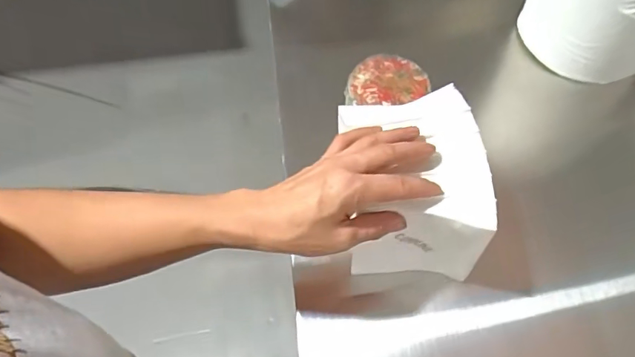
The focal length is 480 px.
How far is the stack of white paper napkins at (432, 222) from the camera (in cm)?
45.2
